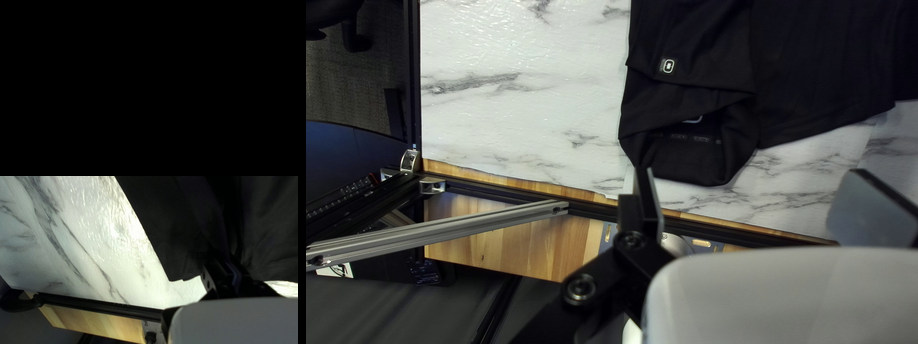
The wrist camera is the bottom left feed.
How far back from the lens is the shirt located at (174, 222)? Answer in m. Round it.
Approximately 0.18 m.
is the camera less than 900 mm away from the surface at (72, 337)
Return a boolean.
True
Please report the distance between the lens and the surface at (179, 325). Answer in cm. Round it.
Roughly 7 cm from the viewpoint.
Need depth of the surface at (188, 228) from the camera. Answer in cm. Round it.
About 18 cm.
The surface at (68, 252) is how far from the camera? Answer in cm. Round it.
I'd say 26 cm.
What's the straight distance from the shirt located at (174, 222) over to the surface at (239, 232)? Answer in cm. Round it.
Straight line: 7 cm.
